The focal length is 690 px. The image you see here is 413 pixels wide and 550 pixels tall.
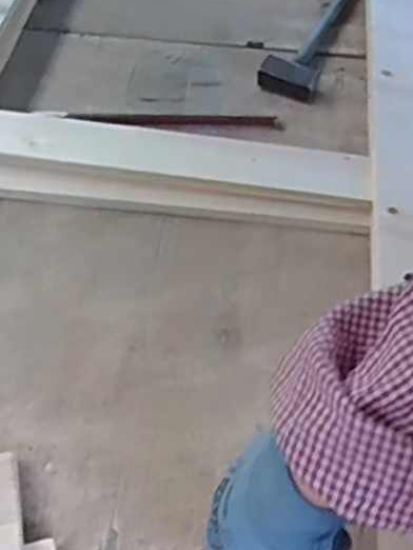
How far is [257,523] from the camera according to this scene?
1.222ft

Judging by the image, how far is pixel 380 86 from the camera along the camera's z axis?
0.87m

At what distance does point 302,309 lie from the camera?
29.19 inches

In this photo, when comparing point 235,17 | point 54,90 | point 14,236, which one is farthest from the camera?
point 235,17

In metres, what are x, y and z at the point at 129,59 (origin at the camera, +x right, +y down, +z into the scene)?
(-0.107, -0.298, 0.956)

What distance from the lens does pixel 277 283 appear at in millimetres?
759

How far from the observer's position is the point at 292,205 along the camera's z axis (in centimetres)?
79.0

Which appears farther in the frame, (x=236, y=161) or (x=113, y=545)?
(x=236, y=161)

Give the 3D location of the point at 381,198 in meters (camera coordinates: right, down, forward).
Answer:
(0.195, -0.085, 0.755)

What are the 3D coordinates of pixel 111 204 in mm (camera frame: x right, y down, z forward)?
(-109, -81, 801)

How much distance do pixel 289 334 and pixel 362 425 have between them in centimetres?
40.7

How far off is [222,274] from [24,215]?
234 millimetres

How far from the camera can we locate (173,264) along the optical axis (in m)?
0.77

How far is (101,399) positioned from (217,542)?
0.29 meters

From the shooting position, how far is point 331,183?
792 millimetres

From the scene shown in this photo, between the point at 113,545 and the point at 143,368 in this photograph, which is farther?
the point at 143,368

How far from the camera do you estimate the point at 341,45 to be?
0.98 m

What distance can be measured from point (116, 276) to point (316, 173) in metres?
0.26

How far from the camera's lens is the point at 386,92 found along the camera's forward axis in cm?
86.0

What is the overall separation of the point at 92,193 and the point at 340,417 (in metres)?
0.54

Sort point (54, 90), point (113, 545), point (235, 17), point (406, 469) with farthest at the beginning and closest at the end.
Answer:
point (235, 17), point (54, 90), point (113, 545), point (406, 469)

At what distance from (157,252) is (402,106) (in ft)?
1.14

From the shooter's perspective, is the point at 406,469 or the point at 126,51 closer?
the point at 406,469
